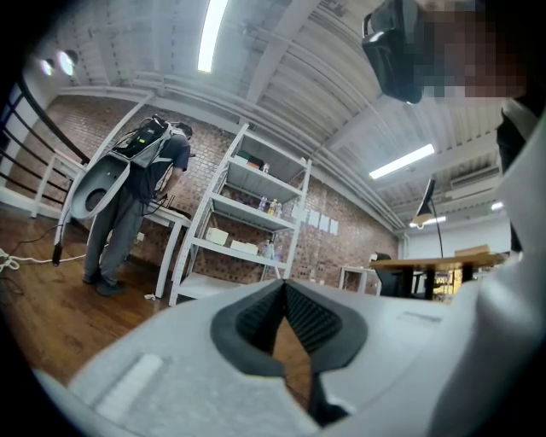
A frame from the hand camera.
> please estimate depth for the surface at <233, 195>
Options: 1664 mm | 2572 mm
1664 mm
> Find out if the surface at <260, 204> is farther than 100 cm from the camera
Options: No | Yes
Yes
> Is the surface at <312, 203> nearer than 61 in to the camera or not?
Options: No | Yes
No
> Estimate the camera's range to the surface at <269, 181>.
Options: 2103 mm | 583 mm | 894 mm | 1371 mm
1371 mm
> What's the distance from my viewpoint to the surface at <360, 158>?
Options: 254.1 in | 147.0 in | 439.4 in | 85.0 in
85.0 in
